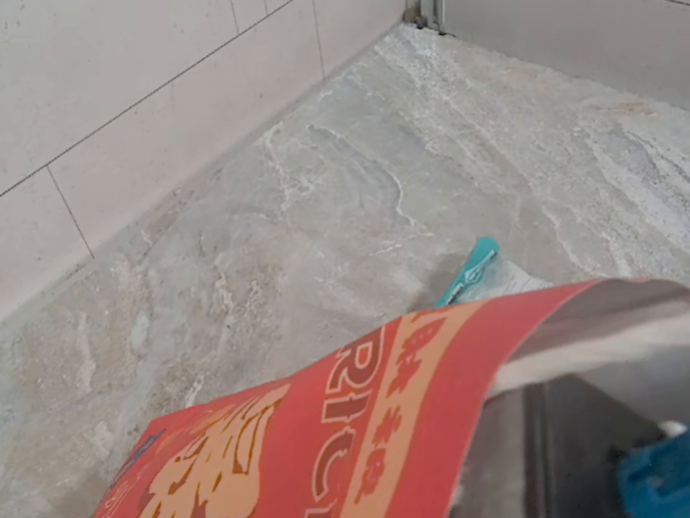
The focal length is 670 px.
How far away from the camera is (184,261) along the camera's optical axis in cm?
52.6

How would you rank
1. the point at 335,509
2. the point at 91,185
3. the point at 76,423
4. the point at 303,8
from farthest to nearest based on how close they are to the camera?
the point at 303,8
the point at 91,185
the point at 76,423
the point at 335,509

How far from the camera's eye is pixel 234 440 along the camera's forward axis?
175 millimetres

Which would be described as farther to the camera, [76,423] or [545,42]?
[545,42]

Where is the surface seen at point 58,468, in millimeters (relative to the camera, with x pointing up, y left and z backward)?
(-125, 181, -409)

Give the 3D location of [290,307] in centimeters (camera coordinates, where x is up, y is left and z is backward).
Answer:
(-3.5, 4.0, -48.3)

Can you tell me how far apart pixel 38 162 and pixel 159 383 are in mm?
205

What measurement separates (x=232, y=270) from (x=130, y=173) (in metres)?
0.150

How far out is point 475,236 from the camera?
0.513 metres

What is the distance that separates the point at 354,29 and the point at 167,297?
35.9 cm

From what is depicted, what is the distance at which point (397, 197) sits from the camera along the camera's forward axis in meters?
0.550

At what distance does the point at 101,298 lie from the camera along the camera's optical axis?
508mm

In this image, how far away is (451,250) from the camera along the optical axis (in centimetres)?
50.5

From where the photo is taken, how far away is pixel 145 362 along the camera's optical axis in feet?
1.513

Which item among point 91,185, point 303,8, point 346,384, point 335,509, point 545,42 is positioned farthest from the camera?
point 545,42

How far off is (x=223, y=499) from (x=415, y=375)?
69 mm

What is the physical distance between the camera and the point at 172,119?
61.0 cm

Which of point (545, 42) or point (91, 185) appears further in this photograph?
point (545, 42)

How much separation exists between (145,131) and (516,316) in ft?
1.759

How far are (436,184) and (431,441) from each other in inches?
18.41

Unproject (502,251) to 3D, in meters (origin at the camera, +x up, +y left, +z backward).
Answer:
(0.001, -0.114, -0.499)

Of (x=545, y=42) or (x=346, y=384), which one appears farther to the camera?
(x=545, y=42)

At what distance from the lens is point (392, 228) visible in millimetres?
526
